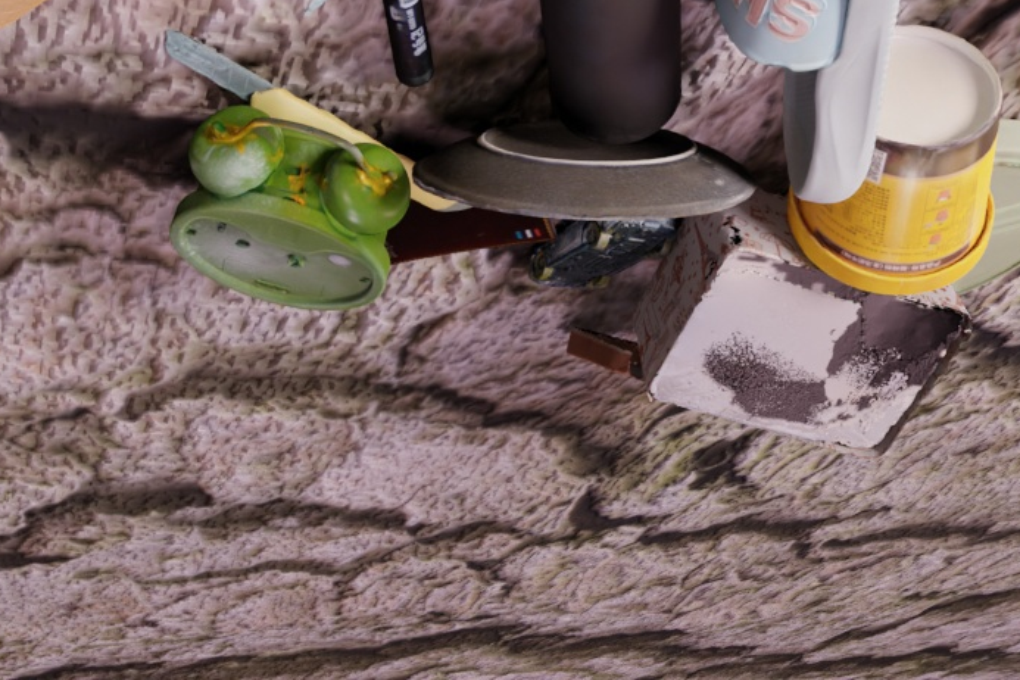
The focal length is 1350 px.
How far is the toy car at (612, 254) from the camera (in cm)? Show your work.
Edges: (532, 254), (661, 251)
Real size parallel to the image plane ≈ 8.2 cm
Apparent size = √((661 − 532)² + (254 − 251)²) = 129 px
Distance = focal length × real size / apparent size = 1350 × 8.2 / 129 = 85.8 cm
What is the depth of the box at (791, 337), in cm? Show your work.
Edges: (568, 350), (967, 314)
Real size parallel to the image plane ≈ 26.6 cm
Apparent size = √((967 − 568)² + (350 − 314)²) = 401 px
Distance = focal length × real size / apparent size = 1350 × 26.6 / 401 = 89.6 cm
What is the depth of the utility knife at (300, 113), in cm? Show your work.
Edges: (164, 35), (463, 209)
Real size parallel to the image plane ≈ 18.3 cm
Apparent size = √((463 − 164)² + (209 − 35)²) = 346 px
Distance = focal length × real size / apparent size = 1350 × 18.3 / 346 = 71.4 cm
